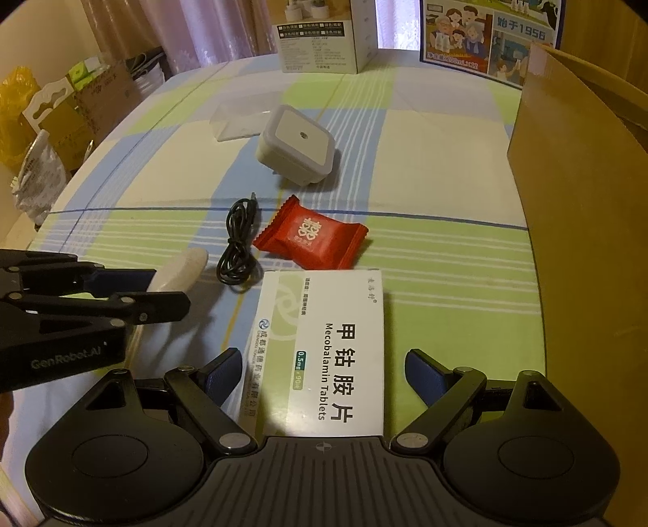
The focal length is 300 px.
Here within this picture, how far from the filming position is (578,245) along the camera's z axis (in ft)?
0.389

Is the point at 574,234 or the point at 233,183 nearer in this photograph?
the point at 574,234

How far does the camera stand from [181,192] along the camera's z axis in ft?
0.902

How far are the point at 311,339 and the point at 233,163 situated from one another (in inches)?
8.62

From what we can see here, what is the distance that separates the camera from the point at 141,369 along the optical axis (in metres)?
0.179

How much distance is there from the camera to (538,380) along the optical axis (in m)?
0.071

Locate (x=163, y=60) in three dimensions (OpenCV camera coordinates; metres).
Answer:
(-0.801, -1.108, 1.065)

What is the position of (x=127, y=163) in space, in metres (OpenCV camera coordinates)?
(-0.274, -0.163, 0.337)

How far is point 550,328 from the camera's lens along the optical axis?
0.145m

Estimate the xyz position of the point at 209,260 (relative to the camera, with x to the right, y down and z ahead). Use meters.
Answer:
(-0.087, -0.015, 0.222)

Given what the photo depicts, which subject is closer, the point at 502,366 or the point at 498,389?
the point at 498,389

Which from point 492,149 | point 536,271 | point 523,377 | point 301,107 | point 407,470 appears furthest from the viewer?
point 301,107

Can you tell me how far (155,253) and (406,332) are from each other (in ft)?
0.700

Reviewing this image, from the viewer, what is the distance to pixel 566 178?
0.128m

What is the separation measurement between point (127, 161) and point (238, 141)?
18.6 centimetres

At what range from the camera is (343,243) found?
198mm

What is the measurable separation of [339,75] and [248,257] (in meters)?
0.344

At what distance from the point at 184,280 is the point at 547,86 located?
279 mm

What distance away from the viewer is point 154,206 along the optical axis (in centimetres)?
27.2

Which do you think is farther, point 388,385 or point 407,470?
point 388,385

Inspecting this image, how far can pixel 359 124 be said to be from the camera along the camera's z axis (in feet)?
0.964

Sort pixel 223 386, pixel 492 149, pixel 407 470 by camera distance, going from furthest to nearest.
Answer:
1. pixel 492 149
2. pixel 223 386
3. pixel 407 470

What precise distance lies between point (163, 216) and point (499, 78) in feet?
1.654
